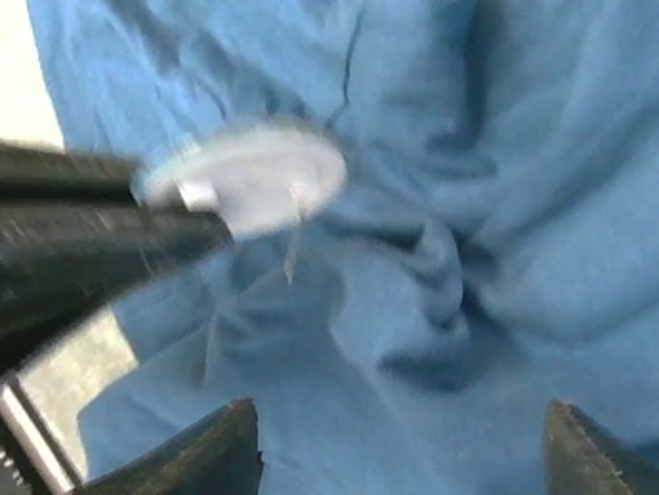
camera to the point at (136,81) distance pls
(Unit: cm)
28.5
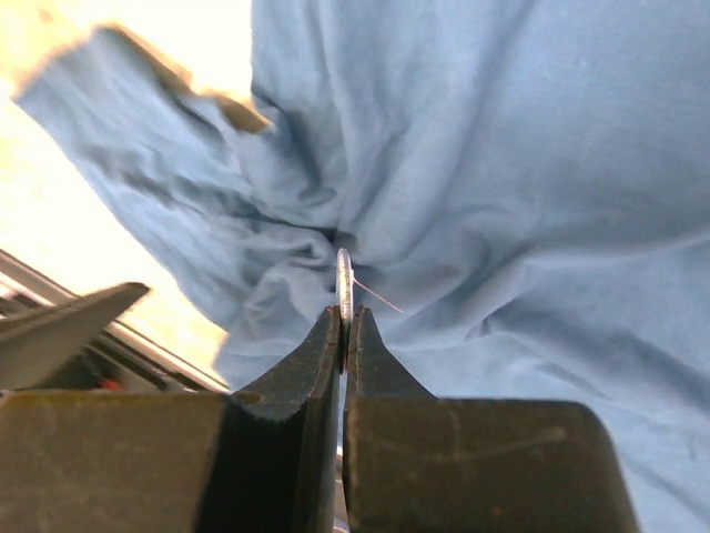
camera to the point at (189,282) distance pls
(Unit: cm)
32.0
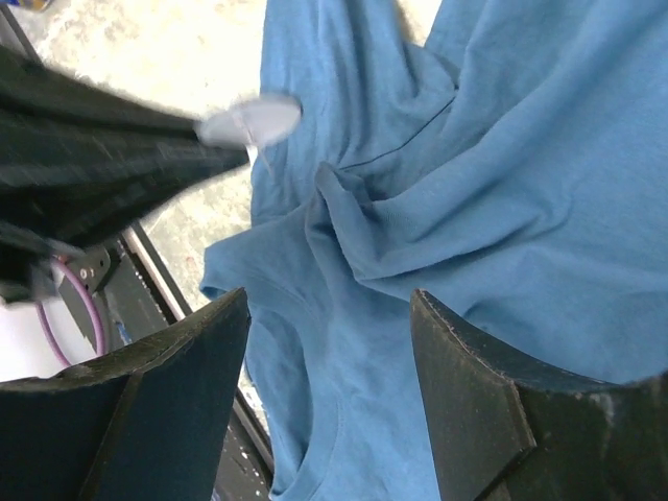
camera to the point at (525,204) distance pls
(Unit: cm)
19.6
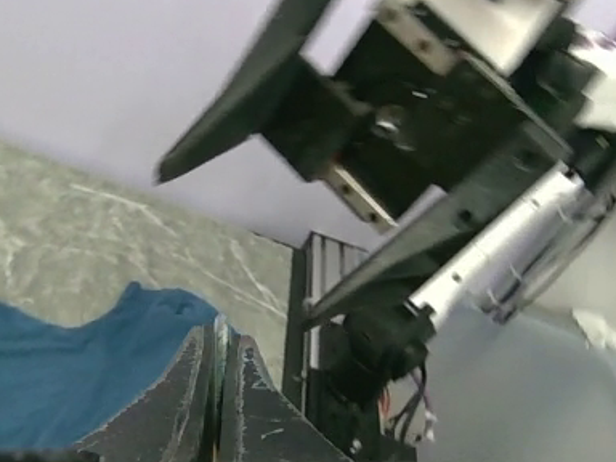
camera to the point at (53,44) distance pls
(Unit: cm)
78.0
